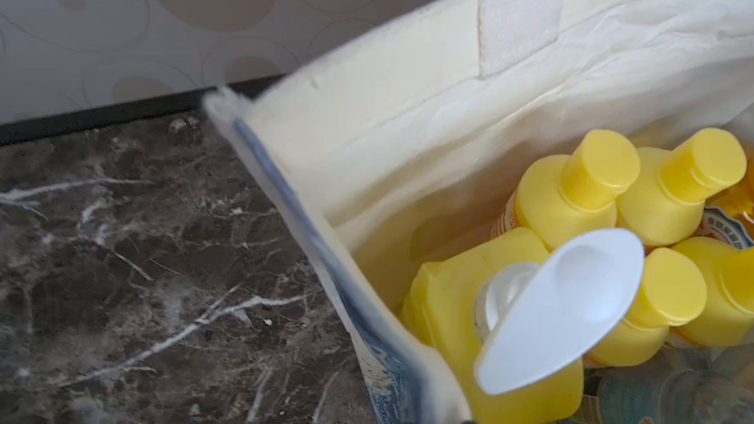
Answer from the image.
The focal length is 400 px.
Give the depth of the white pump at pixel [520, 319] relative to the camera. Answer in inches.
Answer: 4.0 in, roughly.
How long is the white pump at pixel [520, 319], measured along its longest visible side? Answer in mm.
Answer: It comes to about 47 mm.
